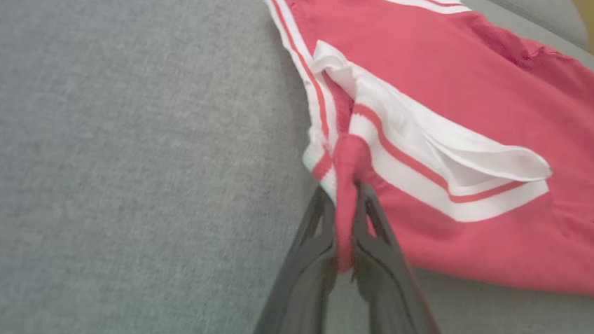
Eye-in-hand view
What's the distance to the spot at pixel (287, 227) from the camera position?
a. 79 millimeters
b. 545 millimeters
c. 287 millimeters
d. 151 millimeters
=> d
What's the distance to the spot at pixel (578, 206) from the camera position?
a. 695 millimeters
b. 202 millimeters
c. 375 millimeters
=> b
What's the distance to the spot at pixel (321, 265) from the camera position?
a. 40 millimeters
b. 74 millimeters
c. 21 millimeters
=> b
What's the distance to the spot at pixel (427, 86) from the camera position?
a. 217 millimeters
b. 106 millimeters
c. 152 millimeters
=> a
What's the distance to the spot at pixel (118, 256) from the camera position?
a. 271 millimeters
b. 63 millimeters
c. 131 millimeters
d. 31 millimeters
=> c
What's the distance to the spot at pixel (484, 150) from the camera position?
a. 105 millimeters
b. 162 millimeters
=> b
